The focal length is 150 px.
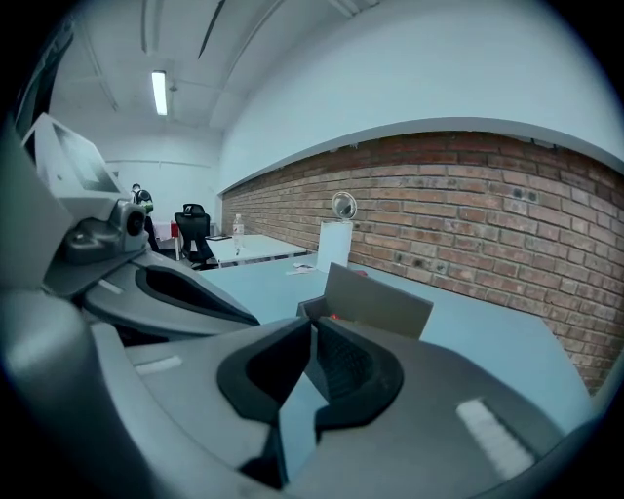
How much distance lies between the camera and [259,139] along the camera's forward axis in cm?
130.6

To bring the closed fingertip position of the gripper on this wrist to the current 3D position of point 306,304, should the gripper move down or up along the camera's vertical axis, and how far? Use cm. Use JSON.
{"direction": "down", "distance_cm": 3.5}

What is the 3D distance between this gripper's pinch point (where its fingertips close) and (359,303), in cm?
10.7

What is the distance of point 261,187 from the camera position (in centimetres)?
155.6

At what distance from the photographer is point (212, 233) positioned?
11.029 feet

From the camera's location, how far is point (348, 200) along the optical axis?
24.06 inches

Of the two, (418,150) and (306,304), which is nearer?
(306,304)

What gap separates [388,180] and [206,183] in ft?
13.505

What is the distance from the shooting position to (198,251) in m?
1.719

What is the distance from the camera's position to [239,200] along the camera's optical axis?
7.187 ft

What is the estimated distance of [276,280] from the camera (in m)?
0.503

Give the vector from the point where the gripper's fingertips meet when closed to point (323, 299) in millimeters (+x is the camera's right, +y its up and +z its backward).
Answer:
(22, -33, -128)

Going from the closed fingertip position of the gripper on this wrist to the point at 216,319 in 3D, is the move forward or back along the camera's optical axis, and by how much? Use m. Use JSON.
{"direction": "back", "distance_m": 0.035}

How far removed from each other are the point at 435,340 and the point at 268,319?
37.8 centimetres

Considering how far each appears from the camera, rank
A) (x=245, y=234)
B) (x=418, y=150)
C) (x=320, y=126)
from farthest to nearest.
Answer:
(x=245, y=234) > (x=320, y=126) > (x=418, y=150)

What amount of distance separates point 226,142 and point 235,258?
10.978ft

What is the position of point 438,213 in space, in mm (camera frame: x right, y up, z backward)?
(500, 135, -483)

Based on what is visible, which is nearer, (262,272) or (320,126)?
(262,272)

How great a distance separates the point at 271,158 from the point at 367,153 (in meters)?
0.841

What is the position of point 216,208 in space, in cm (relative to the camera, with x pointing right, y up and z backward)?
(-250.8, 101.7, -334.0)

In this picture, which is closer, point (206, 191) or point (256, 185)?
point (256, 185)

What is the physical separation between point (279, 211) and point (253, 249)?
49.3 centimetres

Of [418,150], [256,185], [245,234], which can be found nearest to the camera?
[418,150]

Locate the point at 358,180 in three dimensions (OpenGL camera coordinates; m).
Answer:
(0.236, 0.356, -0.730)

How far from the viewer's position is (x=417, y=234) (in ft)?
1.802

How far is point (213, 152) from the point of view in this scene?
2.945 m

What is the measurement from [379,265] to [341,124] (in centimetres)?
74.7
